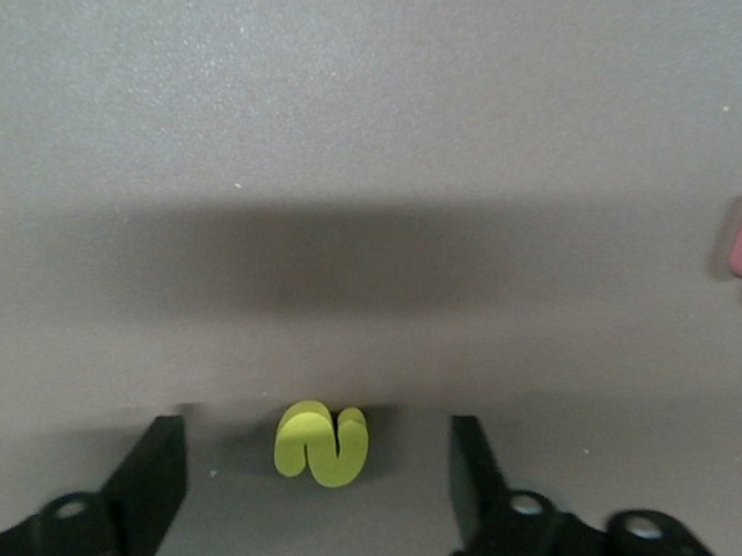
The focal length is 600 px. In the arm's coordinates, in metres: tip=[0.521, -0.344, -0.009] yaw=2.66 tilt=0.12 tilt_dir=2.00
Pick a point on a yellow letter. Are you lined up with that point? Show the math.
Yellow letter: pixel (307, 437)
Spot straight below the gripper: (316, 439)
Gap right in the picture ≈ -0.002 m
Gap up in the picture ≈ 0.007 m
Picture right, in the arm's axes = (cos(yaw), sin(yaw)) = (cos(2.66), sin(2.66)) = (-0.886, 0.463)
Picture up, in the arm's axes = (-sin(yaw), cos(yaw)) = (-0.463, -0.886)
Move = gap right × picture right + gap up × picture up = -0.002 × (-0.886, 0.463) + 0.007 × (-0.463, -0.886) = (-0.001, -0.007) m
New position = tip + move = (0.521, -0.344) + (-0.001, -0.007) = (0.520, -0.351) m
Length of the move = √((-0.001)² + (-0.007)²) = 0.007 m
Lined up (within 0.02 m)? 0.007 < 0.02, so yes
